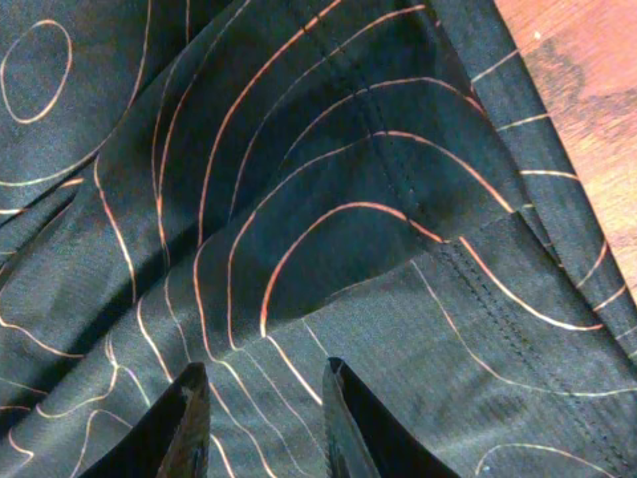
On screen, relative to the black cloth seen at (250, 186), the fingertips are lower.
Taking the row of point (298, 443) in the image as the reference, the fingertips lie above it.
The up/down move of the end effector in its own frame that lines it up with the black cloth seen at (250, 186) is 3.8 cm up.
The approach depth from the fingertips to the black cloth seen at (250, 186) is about 3.1 cm.
